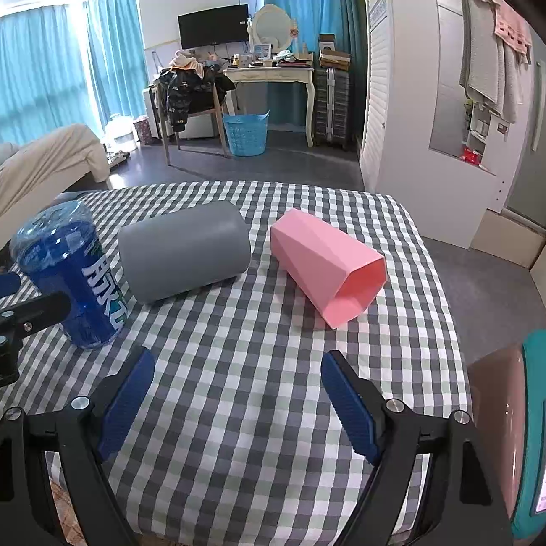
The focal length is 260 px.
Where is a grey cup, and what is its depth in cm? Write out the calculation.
Location: (185, 257)
Endpoints: (122, 270), (248, 230)
Apparent size = sqrt((248 - 122)**2 + (270 - 230)**2) = 132 px
Actual size ~ 10.4 cm
Depth = focal length * actual size / apparent size = 260 * 10.4 / 132 = 20.5 cm
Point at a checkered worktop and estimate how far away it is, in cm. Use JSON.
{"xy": [238, 399], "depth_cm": 16.6}
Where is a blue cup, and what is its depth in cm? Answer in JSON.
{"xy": [70, 275], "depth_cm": 14.7}
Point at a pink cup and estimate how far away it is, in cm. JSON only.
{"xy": [327, 265], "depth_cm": 17.0}
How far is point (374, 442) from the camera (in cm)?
5.8
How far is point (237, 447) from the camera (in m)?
0.142
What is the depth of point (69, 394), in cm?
16.9
